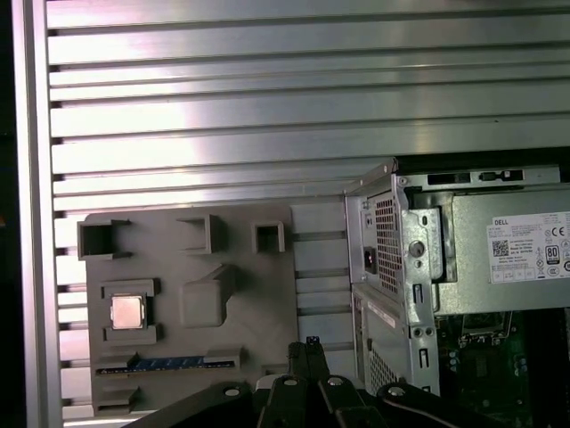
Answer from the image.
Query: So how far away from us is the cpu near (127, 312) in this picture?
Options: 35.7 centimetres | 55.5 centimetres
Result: 35.7 centimetres
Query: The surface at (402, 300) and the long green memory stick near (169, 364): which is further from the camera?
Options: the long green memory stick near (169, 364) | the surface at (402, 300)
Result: the long green memory stick near (169, 364)
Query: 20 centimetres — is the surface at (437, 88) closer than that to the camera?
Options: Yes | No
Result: No
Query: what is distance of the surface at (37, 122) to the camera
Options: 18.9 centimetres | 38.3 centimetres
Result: 38.3 centimetres
